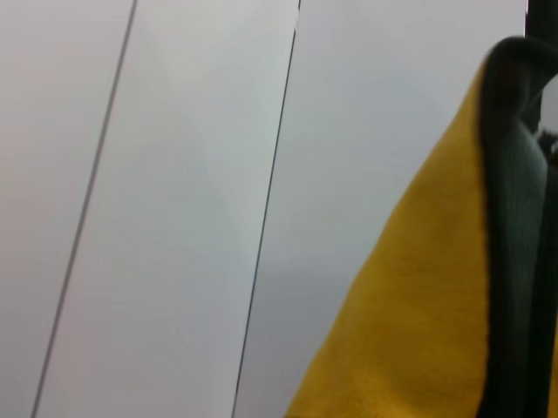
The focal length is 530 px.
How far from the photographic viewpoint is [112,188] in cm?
56.2

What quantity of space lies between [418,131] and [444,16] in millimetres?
188

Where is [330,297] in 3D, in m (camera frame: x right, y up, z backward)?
(0.083, -0.125, -0.771)

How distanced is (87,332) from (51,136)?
0.651ft

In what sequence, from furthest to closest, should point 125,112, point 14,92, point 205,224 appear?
1. point 205,224
2. point 125,112
3. point 14,92

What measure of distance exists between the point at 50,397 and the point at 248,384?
1.084 ft

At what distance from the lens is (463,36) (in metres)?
0.804

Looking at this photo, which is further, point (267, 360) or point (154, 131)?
point (267, 360)

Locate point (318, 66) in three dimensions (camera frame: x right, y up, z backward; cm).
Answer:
(7.5, 23.9, -87.6)

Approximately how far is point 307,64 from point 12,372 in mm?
633

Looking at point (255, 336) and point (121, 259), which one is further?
point (255, 336)

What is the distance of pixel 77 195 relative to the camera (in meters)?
0.521

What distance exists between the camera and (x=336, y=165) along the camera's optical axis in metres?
0.821

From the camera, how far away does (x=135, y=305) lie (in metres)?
0.599

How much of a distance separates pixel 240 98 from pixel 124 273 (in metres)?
0.325

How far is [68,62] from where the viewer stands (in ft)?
1.661

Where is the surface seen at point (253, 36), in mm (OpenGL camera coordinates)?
(-30, 264, -803)

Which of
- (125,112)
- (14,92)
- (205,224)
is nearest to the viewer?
(14,92)

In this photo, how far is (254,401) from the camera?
76.5 centimetres

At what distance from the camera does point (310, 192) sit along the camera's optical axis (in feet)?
2.702

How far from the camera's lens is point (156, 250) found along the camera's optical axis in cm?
62.7

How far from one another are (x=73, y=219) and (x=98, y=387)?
0.594 feet
